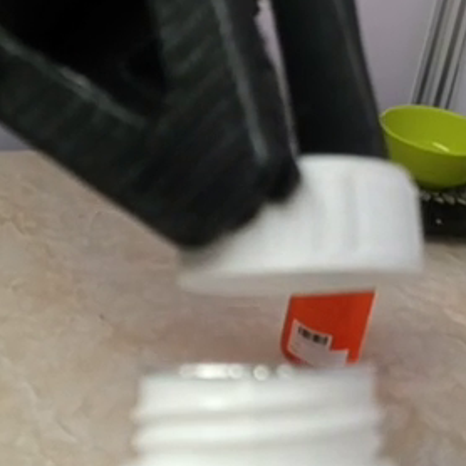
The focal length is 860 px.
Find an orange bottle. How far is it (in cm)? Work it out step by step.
Location: (324, 334)
Opposite edges: (284, 330), (366, 330)
Span in pixels = 366 - 284 = 82 px
Physical span ≈ 5.2 cm
Depth = focal length * physical span / span in pixels = 860 * 5.2 / 82 = 54.5 cm
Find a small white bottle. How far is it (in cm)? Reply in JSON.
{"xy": [257, 456], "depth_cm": 7.6}
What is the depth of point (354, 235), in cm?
9.1
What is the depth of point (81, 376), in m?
0.500
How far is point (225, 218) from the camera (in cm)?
8.8
